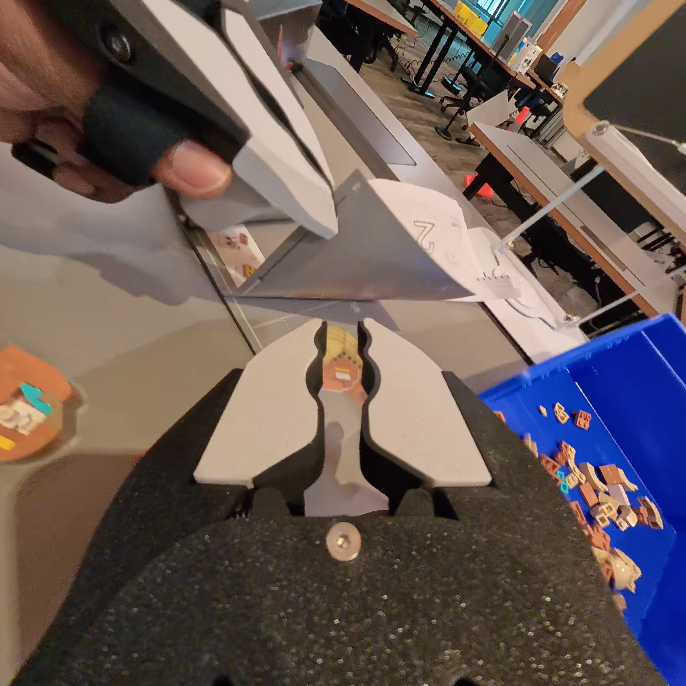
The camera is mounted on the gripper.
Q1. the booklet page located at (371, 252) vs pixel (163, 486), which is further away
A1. booklet page located at (371, 252)

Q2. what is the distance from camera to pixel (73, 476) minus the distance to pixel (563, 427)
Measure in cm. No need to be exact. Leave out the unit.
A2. -16

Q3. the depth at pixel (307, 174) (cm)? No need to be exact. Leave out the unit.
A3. 12

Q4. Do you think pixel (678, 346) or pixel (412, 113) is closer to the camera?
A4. pixel (678, 346)

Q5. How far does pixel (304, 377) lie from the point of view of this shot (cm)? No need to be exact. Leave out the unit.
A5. 9

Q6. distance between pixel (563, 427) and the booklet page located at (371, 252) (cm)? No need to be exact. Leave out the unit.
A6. 28

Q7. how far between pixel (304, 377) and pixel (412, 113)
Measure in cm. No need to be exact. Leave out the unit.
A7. 439

